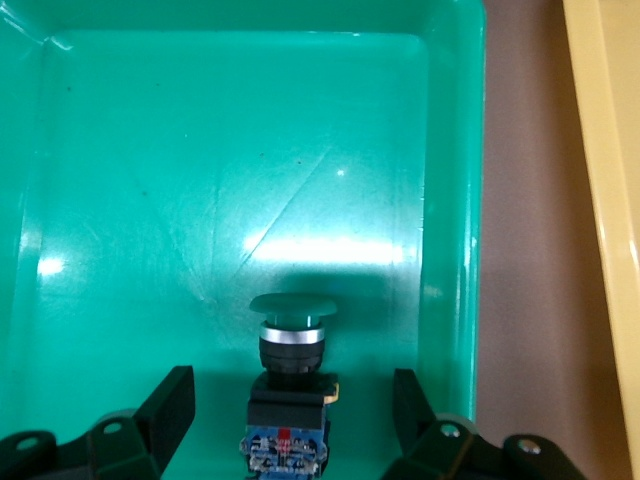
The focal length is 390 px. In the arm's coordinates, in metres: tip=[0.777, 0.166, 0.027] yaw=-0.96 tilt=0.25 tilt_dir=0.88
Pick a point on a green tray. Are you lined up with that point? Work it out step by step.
Green tray: pixel (207, 155)
Spot straight below the gripper: (297, 382)
Offset right in the image ≈ -0.049 m
Offset up in the image ≈ 0.109 m
Image right, in the arm's axes = (cos(yaw), sin(yaw)) = (cos(-0.96), sin(-0.96)) = (0.574, -0.819)
Image up, in the arm's axes = (-sin(yaw), cos(yaw)) = (0.819, 0.574)
Move = offset right · image right + offset up · image up = -0.049 · (0.574, -0.819) + 0.109 · (0.819, 0.574) = (0.061, 0.103) m
Target = tip + move = (0.777, 0.166) + (0.061, 0.103) = (0.838, 0.269) m
Distance to move = √(0.061² + 0.103²) = 0.120 m
Lined up (within 0.02 m)? 0.120 ≥ 0.02, so no
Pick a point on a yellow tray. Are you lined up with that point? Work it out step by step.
Yellow tray: pixel (598, 77)
Spot straight below the gripper: (297, 382)
Offset right in the image ≈ 0.133 m
Offset up in the image ≈ 0.128 m
Image right, in the arm's axes = (cos(yaw), sin(yaw)) = (cos(-0.96), sin(-0.96)) = (0.574, -0.819)
Image up, in the arm's axes = (-sin(yaw), cos(yaw)) = (0.819, 0.574)
Move = offset right · image right + offset up · image up = 0.133 · (0.574, -0.819) + 0.128 · (0.819, 0.574) = (0.181, -0.035) m
Target = tip + move = (0.777, 0.166) + (0.181, -0.035) = (0.958, 0.131) m
Distance to move = √(0.181² + (-0.035)²) = 0.184 m
Lined up (within 0.02 m)? 0.184 ≥ 0.02, so no
